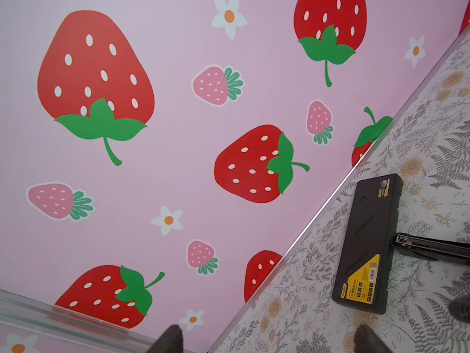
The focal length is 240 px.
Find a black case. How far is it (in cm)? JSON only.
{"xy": [373, 217], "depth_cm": 46.7}
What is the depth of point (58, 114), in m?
0.415
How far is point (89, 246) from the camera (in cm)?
49.8
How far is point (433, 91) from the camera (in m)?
0.552
